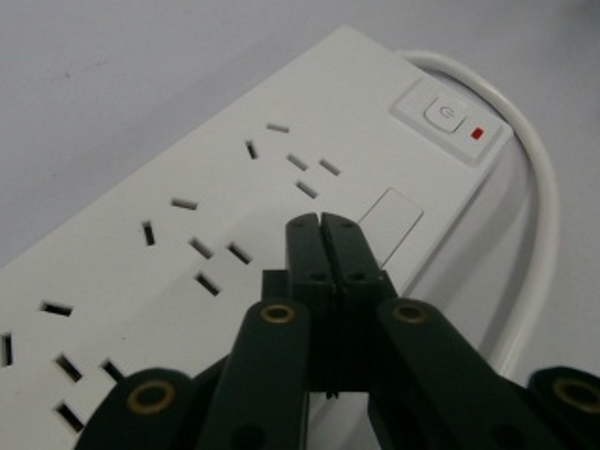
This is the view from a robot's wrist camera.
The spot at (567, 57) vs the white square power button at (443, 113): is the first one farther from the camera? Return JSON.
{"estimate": true}
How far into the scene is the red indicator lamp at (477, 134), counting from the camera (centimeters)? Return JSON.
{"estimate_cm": 15.4}
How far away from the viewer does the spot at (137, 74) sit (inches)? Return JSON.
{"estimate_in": 7.0}
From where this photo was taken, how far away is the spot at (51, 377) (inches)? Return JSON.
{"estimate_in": 3.6}
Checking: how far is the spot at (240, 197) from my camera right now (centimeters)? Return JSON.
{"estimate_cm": 12.5}
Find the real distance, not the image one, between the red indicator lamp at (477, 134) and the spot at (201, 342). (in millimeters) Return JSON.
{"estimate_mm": 122}
